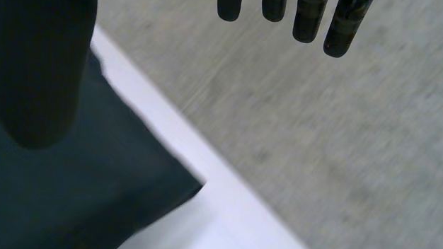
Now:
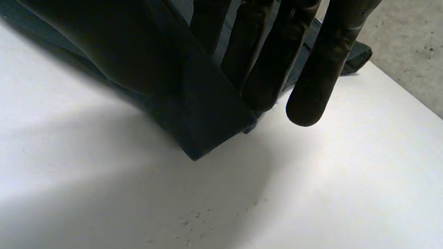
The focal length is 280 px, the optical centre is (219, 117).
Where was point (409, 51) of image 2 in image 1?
[249, 154]
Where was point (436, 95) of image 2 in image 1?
[269, 193]
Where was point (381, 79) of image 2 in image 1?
[226, 180]
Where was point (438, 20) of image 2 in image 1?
[268, 132]
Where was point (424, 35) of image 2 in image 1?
[260, 142]
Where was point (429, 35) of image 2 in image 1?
[263, 142]
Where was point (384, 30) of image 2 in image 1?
[231, 133]
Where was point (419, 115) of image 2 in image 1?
[251, 220]
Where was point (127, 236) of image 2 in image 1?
out of view
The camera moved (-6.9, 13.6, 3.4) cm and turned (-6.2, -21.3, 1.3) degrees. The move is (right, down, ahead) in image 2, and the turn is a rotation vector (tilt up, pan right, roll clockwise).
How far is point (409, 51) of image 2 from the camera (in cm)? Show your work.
Match in image 1: (249, 154)
Lens distortion: small
With the camera's turn undone = (249, 154) rotated by (6.2, 21.3, -1.3) degrees = (364, 124)
Shift in y = 124 - 51 = 73 px
Pixels from centre = 124 - 117 = 7 px
Depth = (focal length · move down - pixels from centre · move ahead) / shift = (280 · 13.6 - 7 · 3.4) / 73 = (3808 - 23.8) / 73 = 3784.2 / 73 = 51.8 cm
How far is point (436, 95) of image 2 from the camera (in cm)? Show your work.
Match in image 1: (269, 193)
Lens distortion: small
With the camera's turn undone = (269, 193) rotated by (6.2, 21.3, -1.3) degrees = (389, 167)
Shift in y = 167 - 95 = 72 px
Pixels from centre = 167 - 117 = 50 px
Depth = (focal length · move down - pixels from centre · move ahead) / shift = (280 · 13.6 - 50 · 3.4) / 72 = (3808 - 170) / 72 = 3638 / 72 = 50.5 cm
